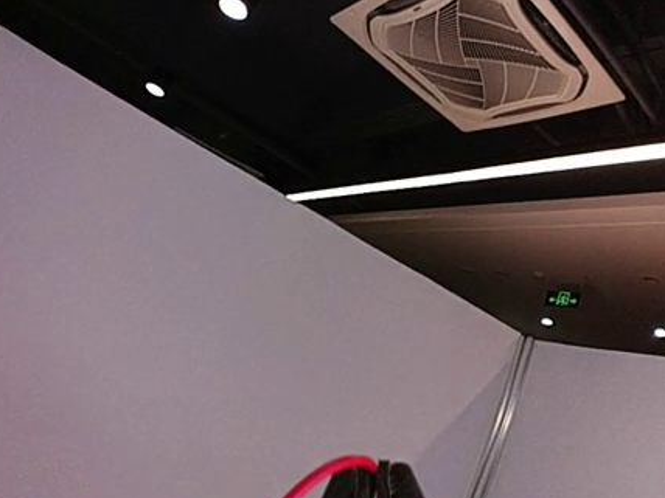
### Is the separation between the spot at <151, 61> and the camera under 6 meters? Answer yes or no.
yes

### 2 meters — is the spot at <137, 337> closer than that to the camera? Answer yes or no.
yes

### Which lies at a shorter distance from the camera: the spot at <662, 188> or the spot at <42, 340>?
It's the spot at <42, 340>.

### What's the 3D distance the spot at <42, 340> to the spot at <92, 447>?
I'd say 0.165 meters.

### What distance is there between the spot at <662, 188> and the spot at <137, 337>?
Close to 2.524 meters.

